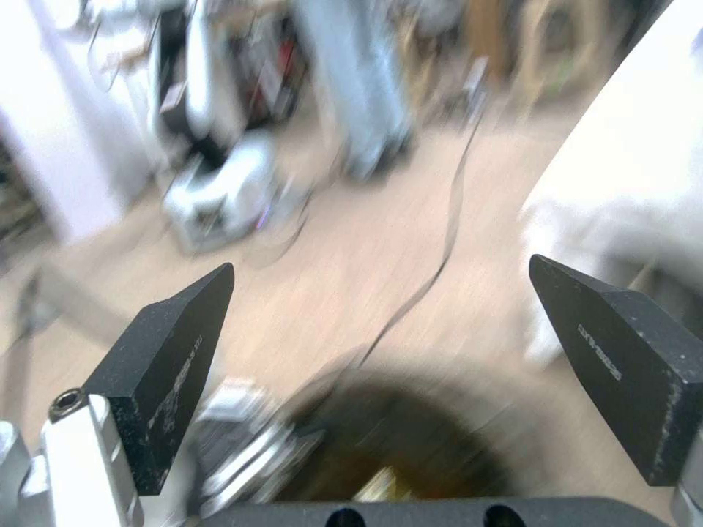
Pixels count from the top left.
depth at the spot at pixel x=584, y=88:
169.9 centimeters
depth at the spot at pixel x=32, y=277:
209.6 centimeters
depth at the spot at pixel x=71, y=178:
218.1 centimeters
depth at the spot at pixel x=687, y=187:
45.3 centimeters
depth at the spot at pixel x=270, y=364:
105.0 centimeters
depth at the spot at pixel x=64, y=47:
221.7 centimeters
